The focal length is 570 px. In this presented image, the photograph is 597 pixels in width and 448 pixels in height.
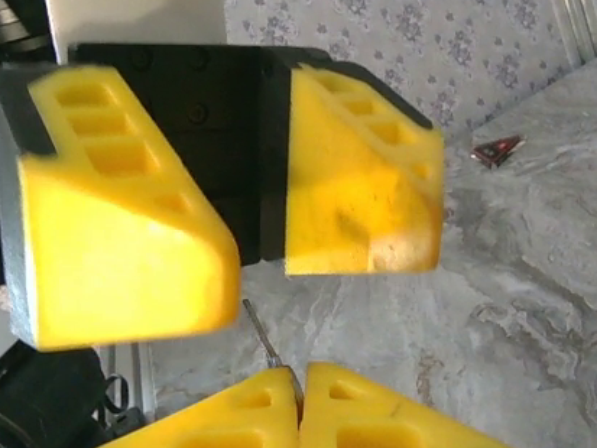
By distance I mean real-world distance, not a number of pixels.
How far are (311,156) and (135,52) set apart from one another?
4.9 centimetres

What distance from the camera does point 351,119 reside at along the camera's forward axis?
11.2 centimetres

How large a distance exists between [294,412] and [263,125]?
0.262 ft

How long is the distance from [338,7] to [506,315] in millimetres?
440

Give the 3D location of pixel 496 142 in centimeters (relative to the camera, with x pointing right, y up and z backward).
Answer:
(23.2, 9.6, -65.7)

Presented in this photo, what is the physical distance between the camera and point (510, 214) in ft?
1.763

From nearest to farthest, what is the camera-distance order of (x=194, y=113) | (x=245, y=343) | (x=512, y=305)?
(x=194, y=113) < (x=512, y=305) < (x=245, y=343)

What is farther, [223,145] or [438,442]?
[223,145]

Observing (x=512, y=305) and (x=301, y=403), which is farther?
(x=512, y=305)

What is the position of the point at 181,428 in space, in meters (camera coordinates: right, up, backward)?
(-0.015, -0.026, -0.074)

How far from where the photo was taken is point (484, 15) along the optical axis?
74.5 centimetres

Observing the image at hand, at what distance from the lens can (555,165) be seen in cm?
57.4

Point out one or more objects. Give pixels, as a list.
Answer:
- key (262,333)

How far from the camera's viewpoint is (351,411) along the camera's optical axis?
7.7 centimetres

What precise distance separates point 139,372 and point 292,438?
57.4 centimetres

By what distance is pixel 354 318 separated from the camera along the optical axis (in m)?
0.511

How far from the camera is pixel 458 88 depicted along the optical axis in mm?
763

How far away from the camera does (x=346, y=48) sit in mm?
704
